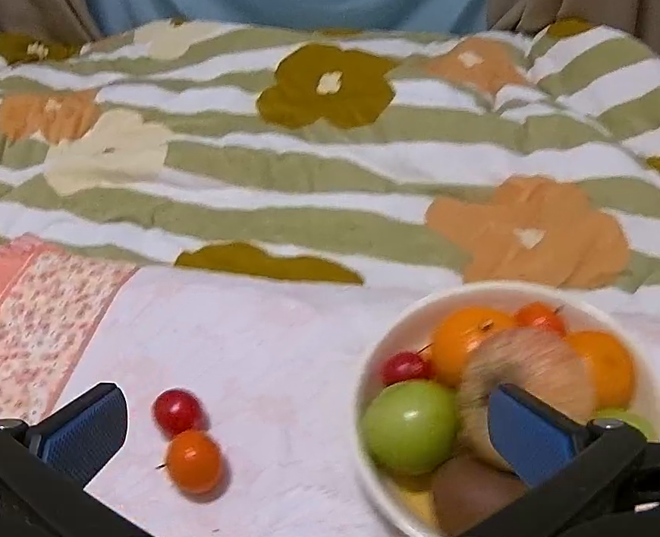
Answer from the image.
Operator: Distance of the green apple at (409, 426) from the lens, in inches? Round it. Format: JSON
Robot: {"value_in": 11}
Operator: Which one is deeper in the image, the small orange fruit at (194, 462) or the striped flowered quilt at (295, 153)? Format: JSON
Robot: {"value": "striped flowered quilt"}
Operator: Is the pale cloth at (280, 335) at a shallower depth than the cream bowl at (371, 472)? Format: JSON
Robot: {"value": false}
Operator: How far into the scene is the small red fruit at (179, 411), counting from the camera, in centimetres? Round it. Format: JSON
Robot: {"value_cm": 33}
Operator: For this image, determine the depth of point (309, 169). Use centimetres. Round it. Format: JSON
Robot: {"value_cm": 85}
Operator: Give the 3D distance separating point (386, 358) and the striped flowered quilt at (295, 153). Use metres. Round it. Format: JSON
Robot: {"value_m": 0.58}
